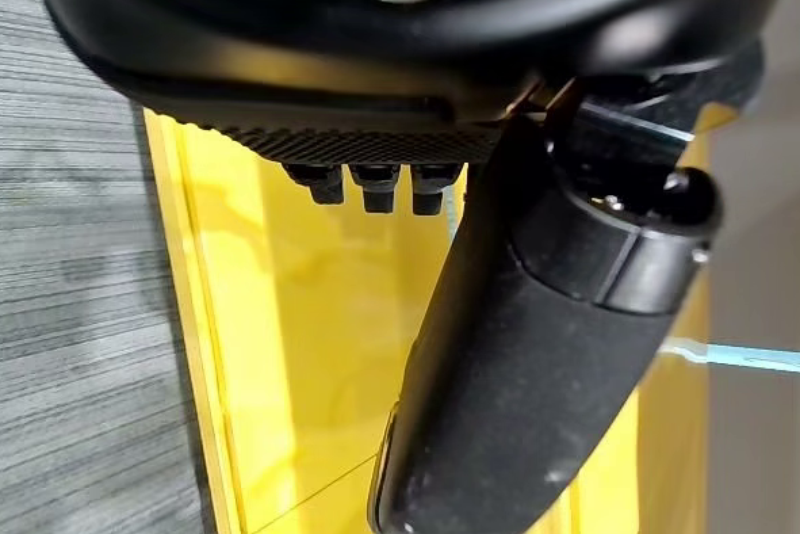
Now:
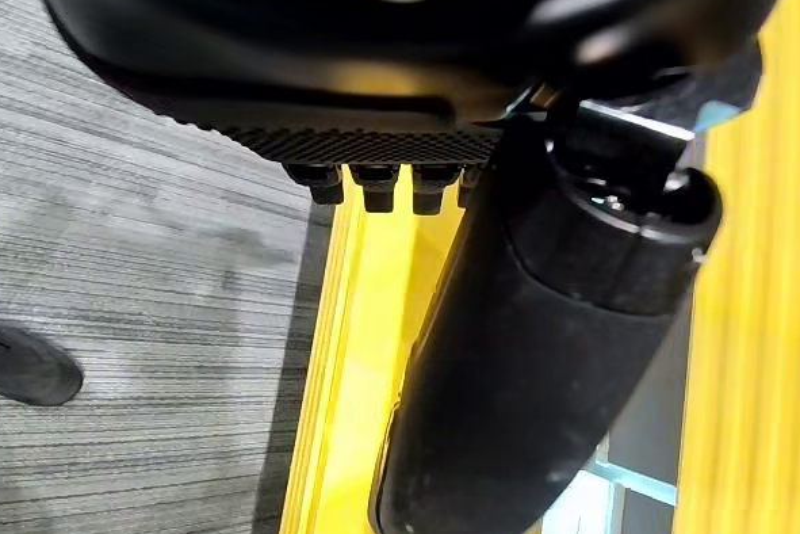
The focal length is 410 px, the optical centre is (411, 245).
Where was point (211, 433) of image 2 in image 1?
[118, 422]
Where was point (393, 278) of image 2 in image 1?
[251, 224]
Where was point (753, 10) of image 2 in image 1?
on the gripper
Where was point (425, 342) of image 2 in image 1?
on the gripper
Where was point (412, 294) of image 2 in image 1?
[279, 234]
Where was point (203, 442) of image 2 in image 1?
[113, 433]
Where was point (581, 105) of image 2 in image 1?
on the gripper
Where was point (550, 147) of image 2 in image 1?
on the gripper
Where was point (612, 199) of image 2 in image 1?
on the gripper
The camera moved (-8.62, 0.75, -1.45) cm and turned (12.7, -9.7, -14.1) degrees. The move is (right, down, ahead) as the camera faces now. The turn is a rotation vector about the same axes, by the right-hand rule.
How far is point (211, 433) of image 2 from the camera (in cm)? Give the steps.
Same point in image 1: (118, 422)
Lens distortion: small
Without the rotation = (118, 422) rotated by (-12.7, 9.7, 14.1) degrees = (146, 442)
Parallax in x = 146 - 211 = -65 px
Pixels from centre = 146 - 411 = -265 px
Depth = (focal length * move right - pixels from centre * move ahead) / parallax = (410 * (-8.62) - (-265) * (-1.45)) / (-65) = (-3534.2 - 384.25) / (-65) = -3918.45 / (-65) = 60.3 cm
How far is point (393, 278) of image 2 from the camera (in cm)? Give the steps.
Same point in image 1: (251, 224)
Lens distortion: small
Without the rotation = (251, 224) rotated by (-12.7, 9.7, 14.1) degrees = (324, 285)
Parallax in x = 324 - 393 = -69 px
Pixels from centre = 324 - 411 = -87 px
Depth = (focal length * move right - pixels from centre * move ahead) / parallax = (410 * (-8.62) - (-87) * (-1.45)) / (-69) = (-3534.2 - 126.15) / (-69) = -3660.35 / (-69) = 53.0 cm
